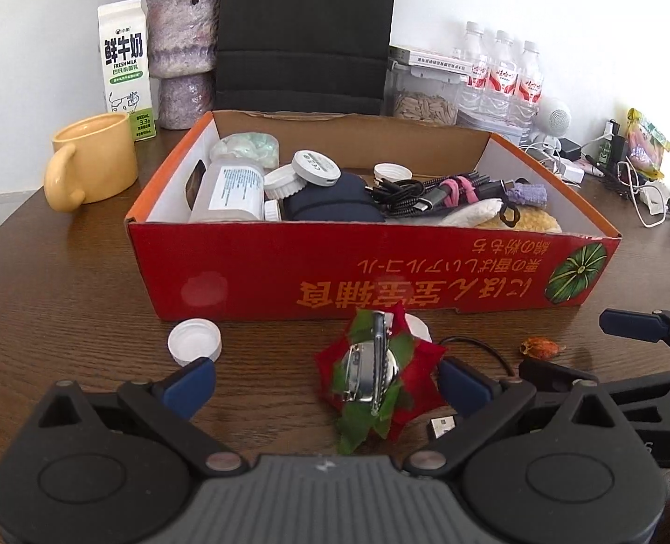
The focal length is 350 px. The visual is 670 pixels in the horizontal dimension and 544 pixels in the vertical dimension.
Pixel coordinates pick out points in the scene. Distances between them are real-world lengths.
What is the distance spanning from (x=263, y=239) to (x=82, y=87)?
0.709m

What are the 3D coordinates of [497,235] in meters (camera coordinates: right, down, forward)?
(0.090, -0.020, 0.178)

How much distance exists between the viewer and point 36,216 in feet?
0.907

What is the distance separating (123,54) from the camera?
0.360 metres

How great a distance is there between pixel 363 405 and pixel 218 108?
0.504 meters

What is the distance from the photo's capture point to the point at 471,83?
0.510 meters

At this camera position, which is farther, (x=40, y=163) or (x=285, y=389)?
(x=40, y=163)

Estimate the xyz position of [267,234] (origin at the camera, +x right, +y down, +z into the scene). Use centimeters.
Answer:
(-3.1, -1.7, 16.0)

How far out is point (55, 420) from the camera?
63mm

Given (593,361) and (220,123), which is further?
(220,123)

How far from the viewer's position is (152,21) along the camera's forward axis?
371 mm

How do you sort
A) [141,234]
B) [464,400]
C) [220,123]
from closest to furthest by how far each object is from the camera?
[464,400] < [141,234] < [220,123]

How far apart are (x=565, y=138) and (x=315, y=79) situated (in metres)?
0.556

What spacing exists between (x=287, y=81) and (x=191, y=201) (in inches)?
12.92

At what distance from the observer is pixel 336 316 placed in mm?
206

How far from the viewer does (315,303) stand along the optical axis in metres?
0.196

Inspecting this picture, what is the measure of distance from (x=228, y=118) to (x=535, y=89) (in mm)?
549

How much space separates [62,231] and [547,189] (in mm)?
469

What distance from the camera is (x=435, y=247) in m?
0.178

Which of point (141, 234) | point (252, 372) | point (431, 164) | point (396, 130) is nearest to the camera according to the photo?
point (141, 234)

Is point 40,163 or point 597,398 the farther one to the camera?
point 40,163

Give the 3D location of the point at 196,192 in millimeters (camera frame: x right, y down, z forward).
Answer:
(-107, -62, 252)

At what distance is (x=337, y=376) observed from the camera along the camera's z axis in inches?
5.84
